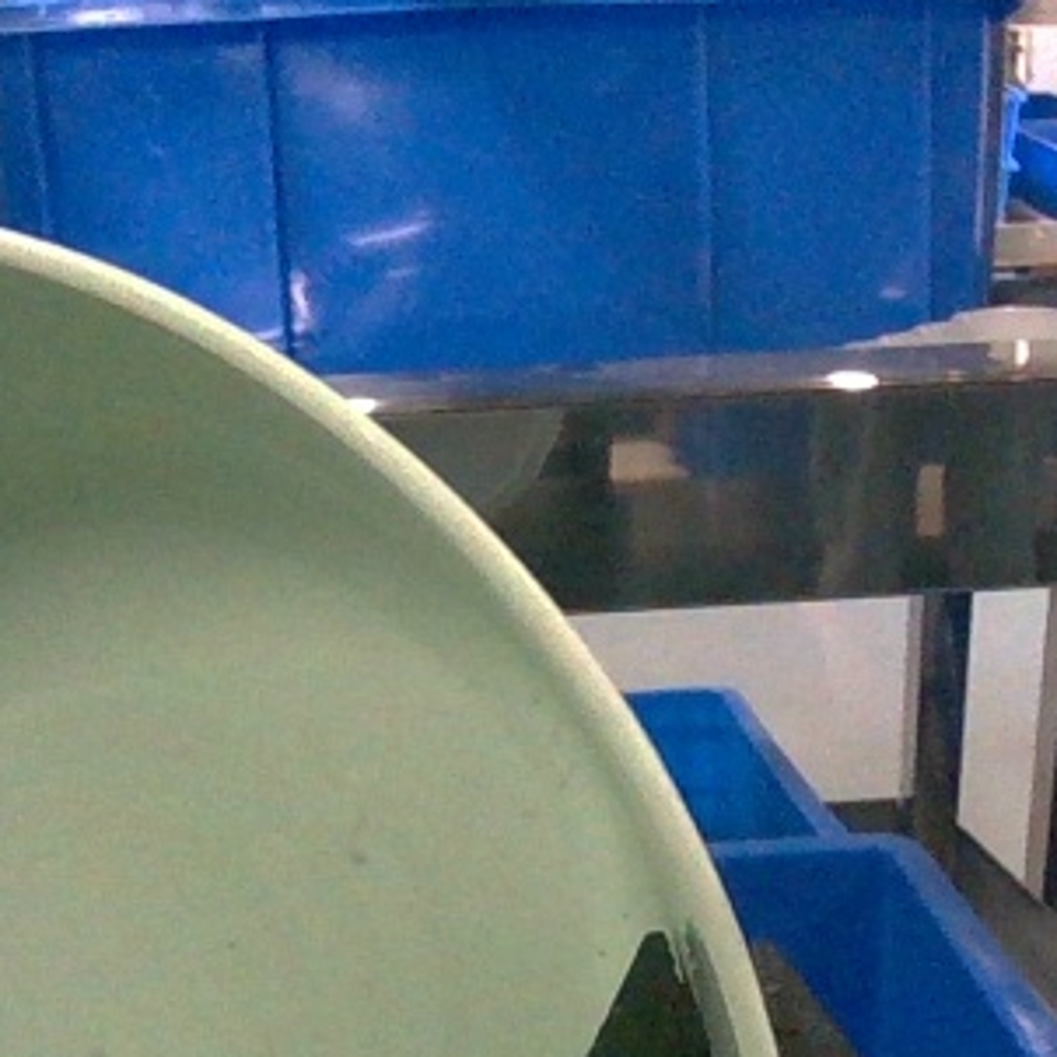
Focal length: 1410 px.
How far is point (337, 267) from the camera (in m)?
0.64
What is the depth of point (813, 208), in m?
0.65
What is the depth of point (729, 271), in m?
0.66
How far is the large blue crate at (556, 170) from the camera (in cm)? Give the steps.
Real span ≈ 44.9 cm
Edges: (4, 193), (983, 153)
Span in pixels = √((983 - 4)² + (193 - 153)²) = 980 px
Depth = focal length · real span / span in pixels = 1410 · 44.9 / 980 = 64.6 cm
